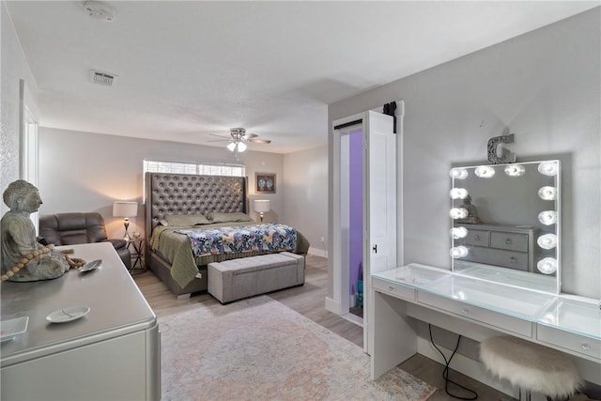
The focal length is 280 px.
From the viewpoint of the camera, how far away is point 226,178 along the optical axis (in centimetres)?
605

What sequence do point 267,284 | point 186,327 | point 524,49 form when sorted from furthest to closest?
point 267,284, point 186,327, point 524,49

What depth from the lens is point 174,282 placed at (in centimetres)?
372

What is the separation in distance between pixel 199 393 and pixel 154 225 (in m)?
3.80

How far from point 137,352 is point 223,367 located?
5.20ft

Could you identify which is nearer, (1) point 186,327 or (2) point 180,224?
(1) point 186,327

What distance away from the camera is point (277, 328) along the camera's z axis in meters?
2.86

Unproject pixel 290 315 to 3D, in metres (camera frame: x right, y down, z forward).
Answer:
(-0.11, 1.27, 3.16)

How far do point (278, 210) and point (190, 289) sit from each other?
144 inches

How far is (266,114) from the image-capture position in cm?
363

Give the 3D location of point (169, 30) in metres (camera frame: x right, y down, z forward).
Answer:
(-0.82, -1.07, 1.79)

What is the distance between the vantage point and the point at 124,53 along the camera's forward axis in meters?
2.07

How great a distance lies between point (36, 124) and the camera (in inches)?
103

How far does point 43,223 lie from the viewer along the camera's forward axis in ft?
13.6

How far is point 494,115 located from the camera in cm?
200

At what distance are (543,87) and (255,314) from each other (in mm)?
3160

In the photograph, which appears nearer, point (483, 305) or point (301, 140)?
point (483, 305)

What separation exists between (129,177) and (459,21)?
209 inches

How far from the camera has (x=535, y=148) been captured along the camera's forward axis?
1.83 meters

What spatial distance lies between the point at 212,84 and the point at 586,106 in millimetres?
2717

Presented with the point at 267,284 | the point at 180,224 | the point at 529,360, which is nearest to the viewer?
the point at 529,360

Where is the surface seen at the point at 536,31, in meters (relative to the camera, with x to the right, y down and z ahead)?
(1.49, -1.07, 1.80)

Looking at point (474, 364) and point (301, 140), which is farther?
point (301, 140)
